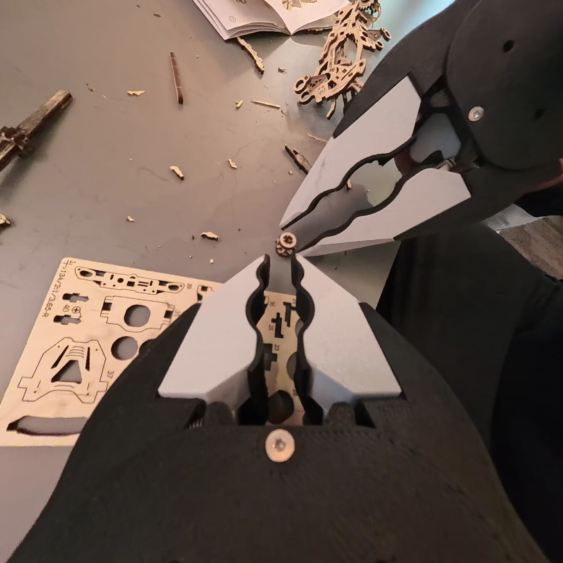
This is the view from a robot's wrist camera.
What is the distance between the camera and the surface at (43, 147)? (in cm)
14.7 cm.

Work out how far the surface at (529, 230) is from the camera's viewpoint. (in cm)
168.7 cm.

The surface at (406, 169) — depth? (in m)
0.163 m.

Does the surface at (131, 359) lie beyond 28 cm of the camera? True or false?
False.

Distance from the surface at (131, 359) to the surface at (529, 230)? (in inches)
96.6 in.

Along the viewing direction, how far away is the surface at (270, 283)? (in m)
0.171 m.

